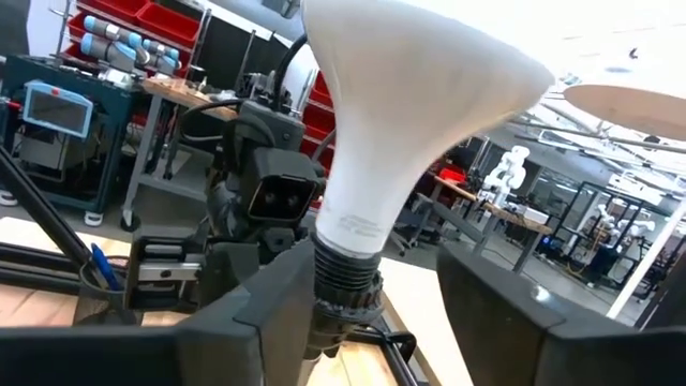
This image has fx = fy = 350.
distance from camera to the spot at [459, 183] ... 3.72 metres.
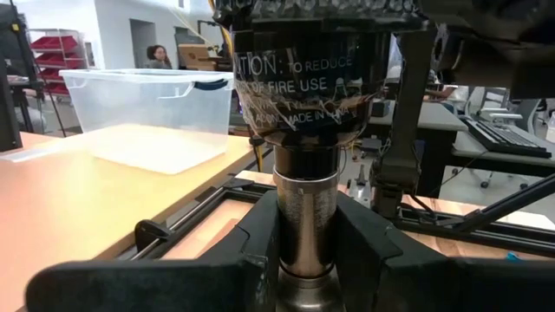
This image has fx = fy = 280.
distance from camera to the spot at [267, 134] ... 0.08 metres.
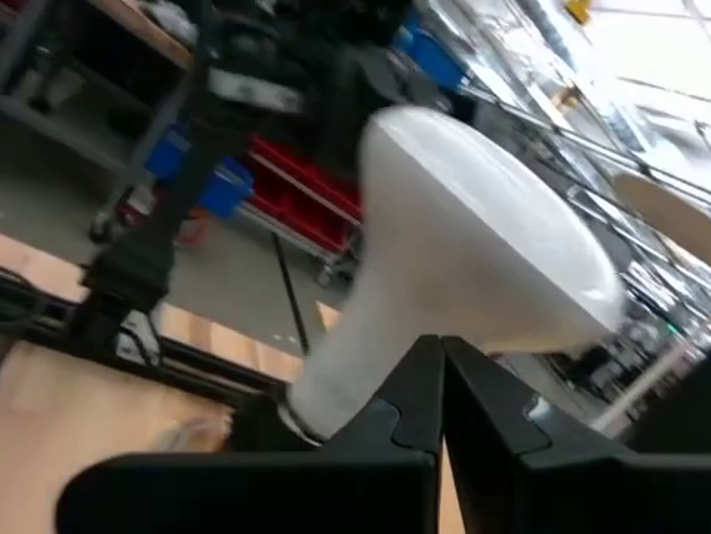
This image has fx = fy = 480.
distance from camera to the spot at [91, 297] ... 0.57 metres.
